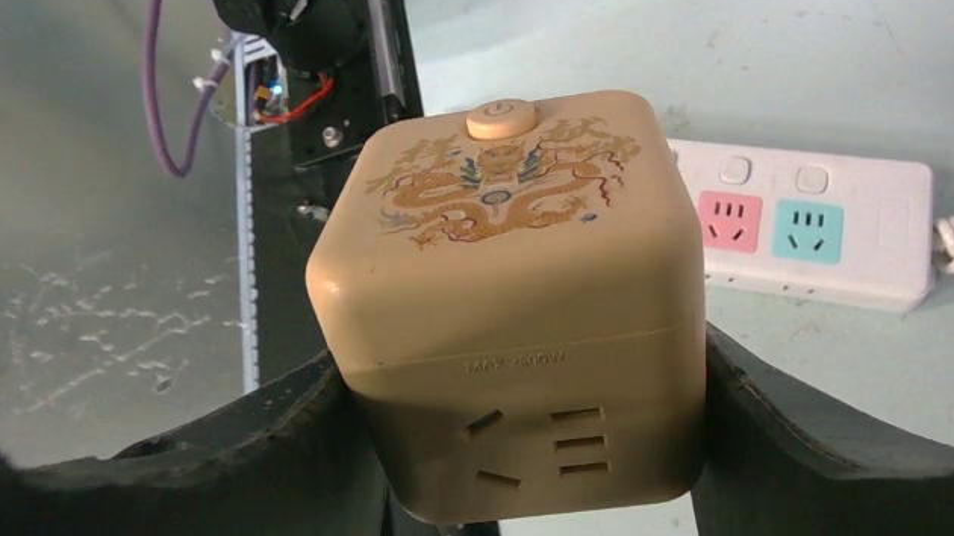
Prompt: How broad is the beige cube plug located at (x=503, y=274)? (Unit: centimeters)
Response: 5.3 cm

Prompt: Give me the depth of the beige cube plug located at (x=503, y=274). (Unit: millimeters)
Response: 86 mm

